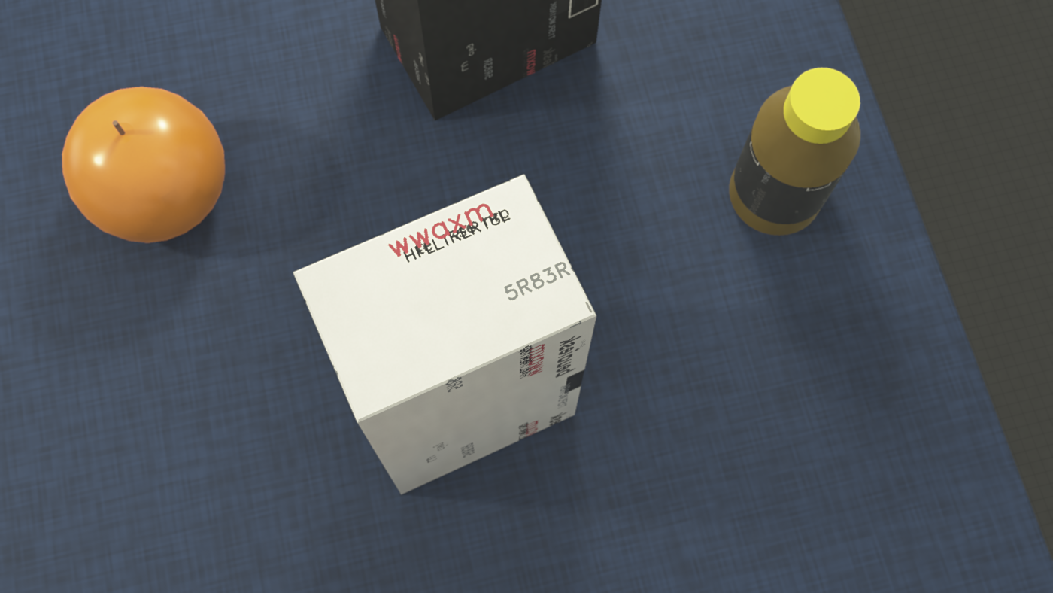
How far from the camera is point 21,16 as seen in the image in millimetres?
620

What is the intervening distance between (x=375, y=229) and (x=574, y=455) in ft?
0.50

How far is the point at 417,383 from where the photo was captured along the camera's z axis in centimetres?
39.5

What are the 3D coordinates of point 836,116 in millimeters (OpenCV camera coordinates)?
(133, -77, 495)

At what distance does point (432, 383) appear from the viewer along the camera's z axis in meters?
0.40

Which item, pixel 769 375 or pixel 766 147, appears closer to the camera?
pixel 766 147

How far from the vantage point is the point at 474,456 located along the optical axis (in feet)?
1.76

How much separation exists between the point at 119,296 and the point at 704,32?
0.33m

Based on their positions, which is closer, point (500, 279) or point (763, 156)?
point (500, 279)

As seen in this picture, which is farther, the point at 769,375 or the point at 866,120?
the point at 866,120

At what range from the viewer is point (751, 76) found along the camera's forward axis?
0.61m

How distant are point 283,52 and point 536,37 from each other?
0.14 m

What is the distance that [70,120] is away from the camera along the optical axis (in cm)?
60.1

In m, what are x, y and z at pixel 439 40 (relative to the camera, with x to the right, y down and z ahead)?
(-0.040, -0.118, 0.533)

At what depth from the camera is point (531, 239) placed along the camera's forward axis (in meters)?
0.41

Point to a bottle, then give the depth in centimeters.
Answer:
(796, 152), 51.1 centimeters

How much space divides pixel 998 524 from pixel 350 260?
33.3 cm

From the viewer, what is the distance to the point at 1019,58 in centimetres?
149.7
